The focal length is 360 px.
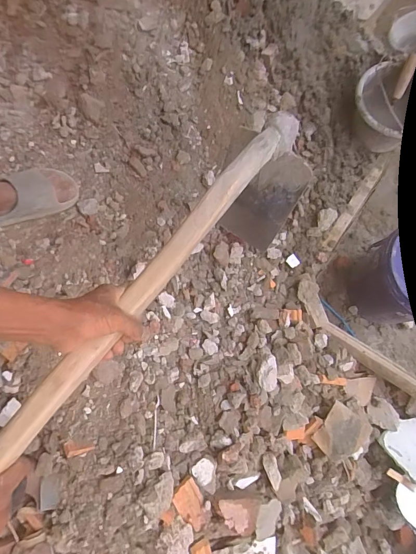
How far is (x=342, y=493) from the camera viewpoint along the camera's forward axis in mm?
1046

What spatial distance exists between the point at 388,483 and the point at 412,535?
223mm

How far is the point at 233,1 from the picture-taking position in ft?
2.877

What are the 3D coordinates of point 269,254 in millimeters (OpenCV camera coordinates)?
(172, -62, 1001)

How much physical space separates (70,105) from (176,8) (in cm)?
33.9

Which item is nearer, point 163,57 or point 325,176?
point 163,57

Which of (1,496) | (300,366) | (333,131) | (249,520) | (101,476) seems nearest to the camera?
(1,496)

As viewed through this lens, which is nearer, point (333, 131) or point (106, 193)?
point (106, 193)

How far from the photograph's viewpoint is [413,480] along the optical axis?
1.011m

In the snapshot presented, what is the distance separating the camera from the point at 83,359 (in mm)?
427

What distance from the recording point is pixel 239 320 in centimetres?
94.7

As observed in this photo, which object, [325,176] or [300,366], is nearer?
[300,366]

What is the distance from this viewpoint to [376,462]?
1.093 metres

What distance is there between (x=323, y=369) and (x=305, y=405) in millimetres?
115

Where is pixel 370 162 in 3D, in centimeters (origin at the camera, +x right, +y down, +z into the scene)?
(51.6, -36.4, 113.9)

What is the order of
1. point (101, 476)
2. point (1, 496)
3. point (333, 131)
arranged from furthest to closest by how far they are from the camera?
point (333, 131)
point (101, 476)
point (1, 496)

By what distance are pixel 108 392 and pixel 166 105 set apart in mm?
699

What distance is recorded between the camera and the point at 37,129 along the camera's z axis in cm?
86.8

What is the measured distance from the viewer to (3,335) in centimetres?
34.2

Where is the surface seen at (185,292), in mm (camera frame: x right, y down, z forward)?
(-56, 39, 905)

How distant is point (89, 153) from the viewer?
0.885m

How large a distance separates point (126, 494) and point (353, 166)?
3.536 ft

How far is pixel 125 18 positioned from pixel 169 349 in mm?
774
